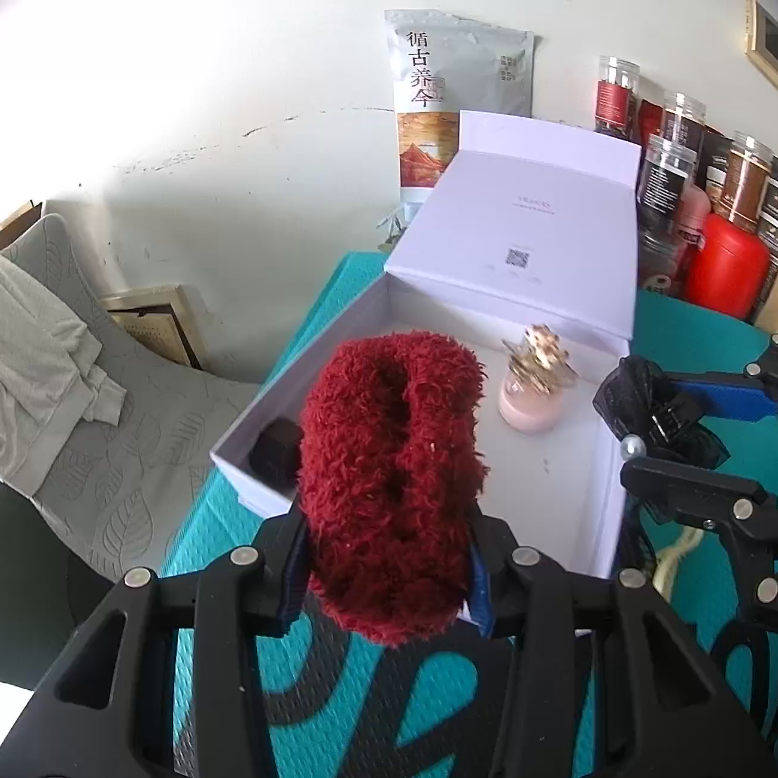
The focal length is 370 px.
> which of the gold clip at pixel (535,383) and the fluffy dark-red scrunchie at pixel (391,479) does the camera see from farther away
the gold clip
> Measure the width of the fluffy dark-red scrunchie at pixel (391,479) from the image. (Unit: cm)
5.3cm
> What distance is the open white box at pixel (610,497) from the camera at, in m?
0.184m
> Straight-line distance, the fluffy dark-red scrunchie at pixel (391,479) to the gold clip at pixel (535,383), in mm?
183mm
